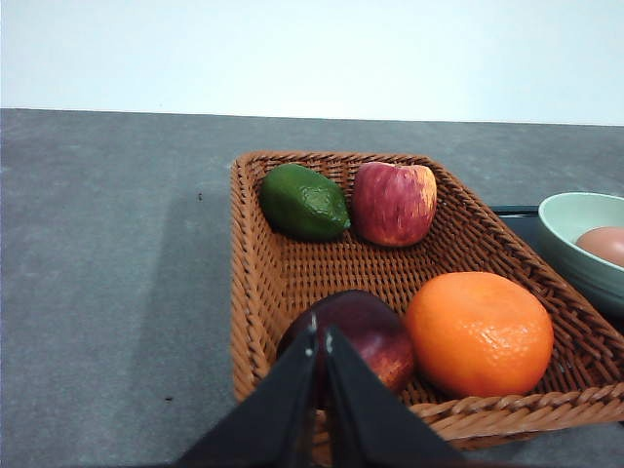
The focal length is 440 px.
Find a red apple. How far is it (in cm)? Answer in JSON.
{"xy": [393, 201], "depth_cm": 34.3}
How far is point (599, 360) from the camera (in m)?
0.227
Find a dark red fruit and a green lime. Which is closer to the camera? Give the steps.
Dark red fruit: at (356, 332), depth: about 20.7 cm
Green lime: at (304, 201), depth: about 35.2 cm
Comparison: 20.7 < 35.2
Answer: dark red fruit
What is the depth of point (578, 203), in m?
0.397
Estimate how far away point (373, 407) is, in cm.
8.3
